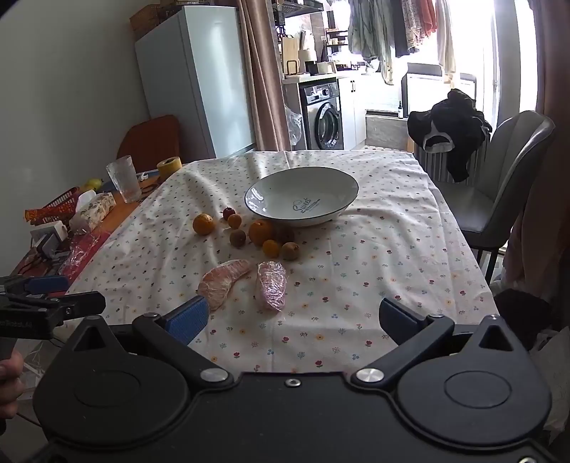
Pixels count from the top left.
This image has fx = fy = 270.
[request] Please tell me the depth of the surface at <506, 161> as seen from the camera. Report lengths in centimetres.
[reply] Roughly 81.2 centimetres.
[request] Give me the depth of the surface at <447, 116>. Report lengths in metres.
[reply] Roughly 1.071 metres.
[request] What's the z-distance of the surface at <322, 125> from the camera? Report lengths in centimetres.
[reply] Roughly 200.9 centimetres.
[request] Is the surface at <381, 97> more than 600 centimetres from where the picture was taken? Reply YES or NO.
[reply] NO.
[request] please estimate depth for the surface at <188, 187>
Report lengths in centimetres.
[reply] Roughly 65.6 centimetres.
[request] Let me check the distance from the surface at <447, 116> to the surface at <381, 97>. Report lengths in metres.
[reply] Roughly 1.816 metres.
